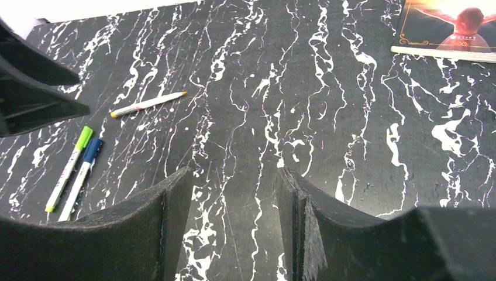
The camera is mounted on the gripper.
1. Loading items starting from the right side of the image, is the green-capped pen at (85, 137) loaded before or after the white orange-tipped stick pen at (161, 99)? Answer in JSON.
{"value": "after"}
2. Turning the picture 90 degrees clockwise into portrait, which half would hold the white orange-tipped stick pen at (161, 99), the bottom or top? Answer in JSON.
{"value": "top"}
